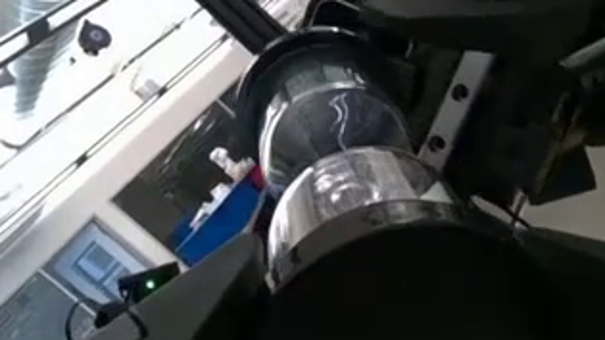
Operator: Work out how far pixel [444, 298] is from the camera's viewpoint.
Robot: 8.7 centimetres
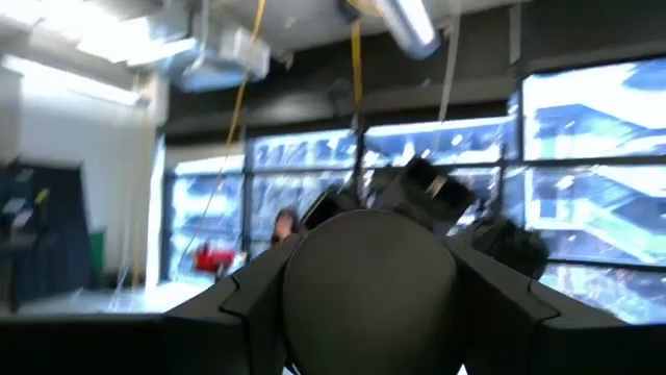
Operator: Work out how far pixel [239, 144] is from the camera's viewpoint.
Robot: 429.5 centimetres
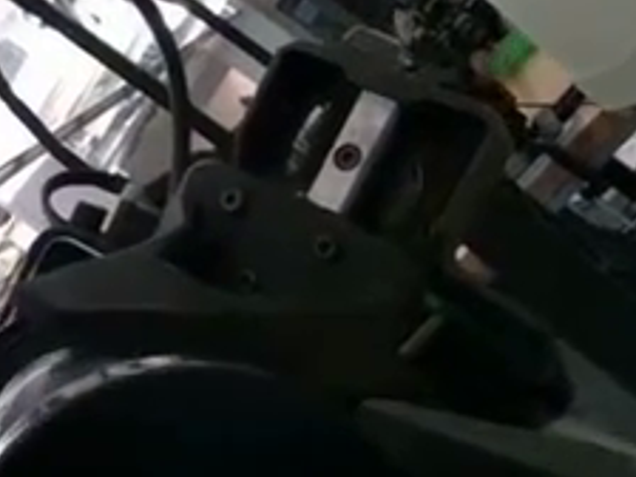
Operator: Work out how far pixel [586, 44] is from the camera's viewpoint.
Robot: 32.0 centimetres
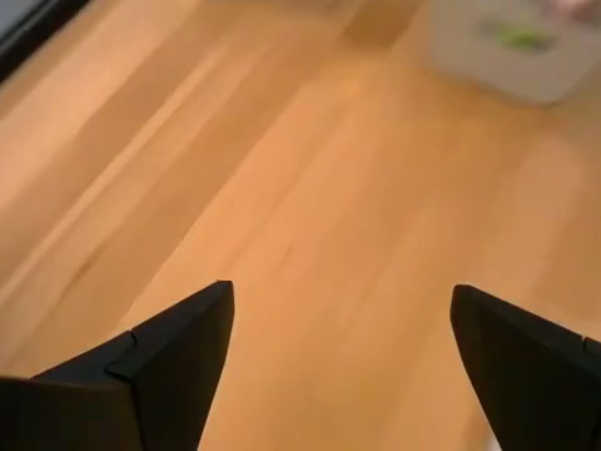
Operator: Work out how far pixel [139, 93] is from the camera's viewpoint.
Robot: 36.1 centimetres
